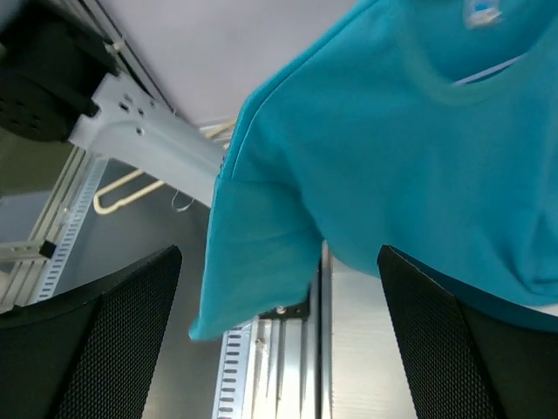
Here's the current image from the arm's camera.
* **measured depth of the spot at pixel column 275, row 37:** 53.7 cm
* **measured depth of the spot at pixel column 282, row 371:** 42.1 cm
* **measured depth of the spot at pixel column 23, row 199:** 75.2 cm
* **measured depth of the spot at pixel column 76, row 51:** 25.9 cm
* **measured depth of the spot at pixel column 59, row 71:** 24.8 cm
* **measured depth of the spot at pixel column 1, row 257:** 65.5 cm
